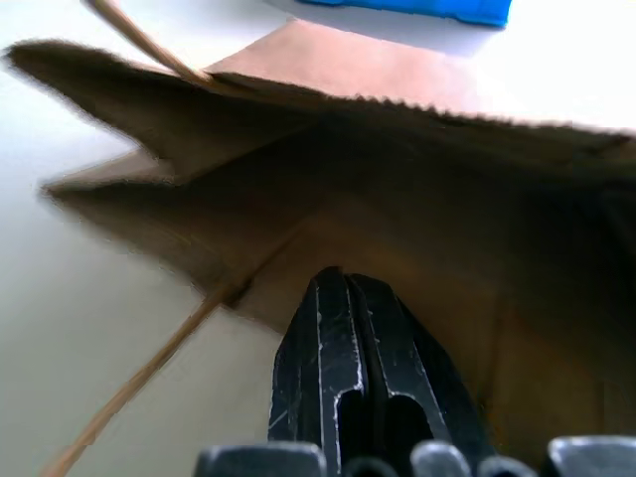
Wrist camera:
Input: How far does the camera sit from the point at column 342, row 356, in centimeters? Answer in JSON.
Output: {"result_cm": 6.3}
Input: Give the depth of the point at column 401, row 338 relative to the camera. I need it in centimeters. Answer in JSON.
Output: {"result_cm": 6.7}
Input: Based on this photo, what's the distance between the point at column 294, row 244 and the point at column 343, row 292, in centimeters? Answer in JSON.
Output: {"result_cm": 3.8}
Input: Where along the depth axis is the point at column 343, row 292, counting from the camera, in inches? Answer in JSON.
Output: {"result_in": 3.0}
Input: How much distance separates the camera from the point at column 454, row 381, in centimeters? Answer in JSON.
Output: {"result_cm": 6.2}
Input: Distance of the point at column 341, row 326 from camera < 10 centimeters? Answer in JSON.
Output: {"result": true}
